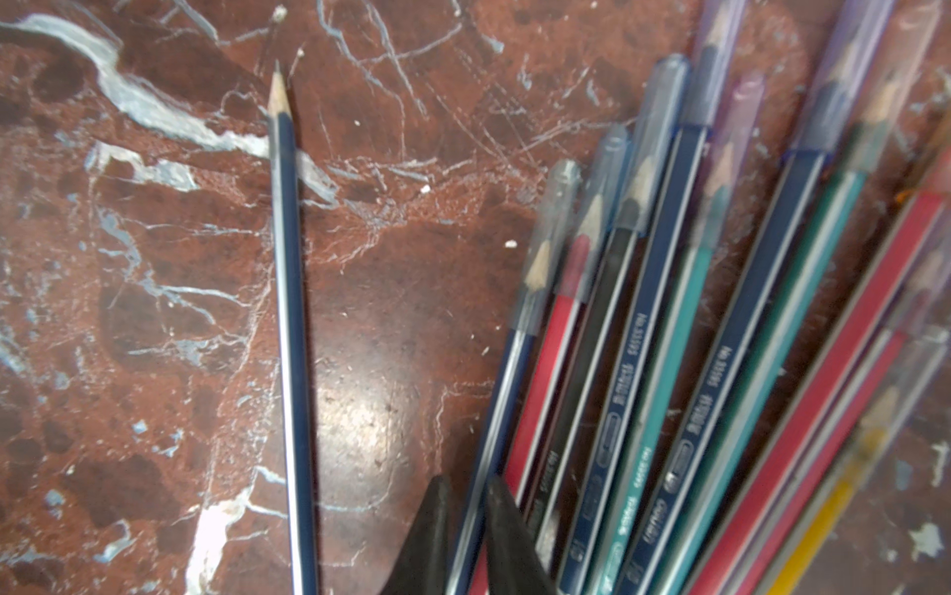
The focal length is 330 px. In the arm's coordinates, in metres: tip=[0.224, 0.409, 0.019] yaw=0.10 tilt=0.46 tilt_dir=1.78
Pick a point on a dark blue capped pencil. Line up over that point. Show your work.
Dark blue capped pencil: pixel (507, 391)
Spot straight below the gripper: (468, 479)
Gap right in the picture ≈ 0.011 m
Gap up in the picture ≈ 0.026 m
Picture right, in the arm's axes = (cos(yaw), sin(yaw)) = (cos(0.10), sin(0.10)) = (0.995, 0.100)
Picture up, in the arm's axes = (-sin(yaw), cos(yaw)) = (-0.100, 0.995)
Move = gap right × picture right + gap up × picture up = 0.011 × (0.995, 0.100) + 0.026 × (-0.100, 0.995) = (0.008, 0.027) m
New position = tip + move = (0.224, 0.409) + (0.008, 0.027) = (0.232, 0.436) m
Length of the move = √(0.008² + 0.027²) = 0.028 m
Lined up to begin with (within 0.02 m)? 0.028 ≥ 0.02, so no
